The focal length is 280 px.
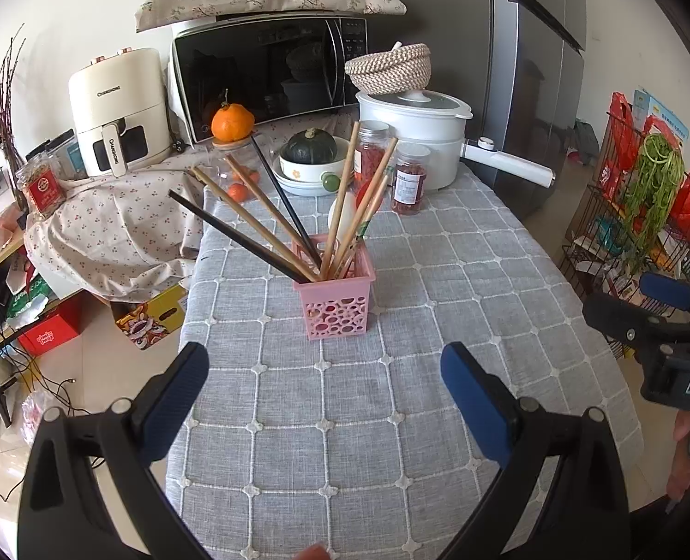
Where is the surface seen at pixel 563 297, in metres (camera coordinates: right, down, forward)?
(0.349, 0.032, 0.352)

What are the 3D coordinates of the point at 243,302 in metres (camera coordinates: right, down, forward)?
(-0.134, 0.030, 0.361)

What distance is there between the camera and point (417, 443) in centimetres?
24.0

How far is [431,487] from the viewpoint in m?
0.206

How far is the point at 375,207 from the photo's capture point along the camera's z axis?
0.889 feet

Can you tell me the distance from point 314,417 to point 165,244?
0.550m

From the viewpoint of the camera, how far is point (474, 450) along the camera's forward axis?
8.94 inches

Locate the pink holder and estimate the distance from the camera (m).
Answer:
(334, 294), 0.271 m

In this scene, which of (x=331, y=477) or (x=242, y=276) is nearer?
(x=331, y=477)

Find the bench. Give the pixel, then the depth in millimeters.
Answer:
[428,275], 394 millimeters

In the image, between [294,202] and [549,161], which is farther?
[549,161]

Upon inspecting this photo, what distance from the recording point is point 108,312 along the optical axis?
2.258 feet

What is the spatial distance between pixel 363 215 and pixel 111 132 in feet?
1.668

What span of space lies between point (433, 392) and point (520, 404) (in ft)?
0.744

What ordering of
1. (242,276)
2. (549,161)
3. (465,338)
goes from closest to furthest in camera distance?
(465,338), (242,276), (549,161)

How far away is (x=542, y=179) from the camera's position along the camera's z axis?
0.436 m

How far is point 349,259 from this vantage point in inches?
11.30

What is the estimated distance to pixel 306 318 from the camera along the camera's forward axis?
0.293 meters

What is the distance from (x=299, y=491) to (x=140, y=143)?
2.194 ft
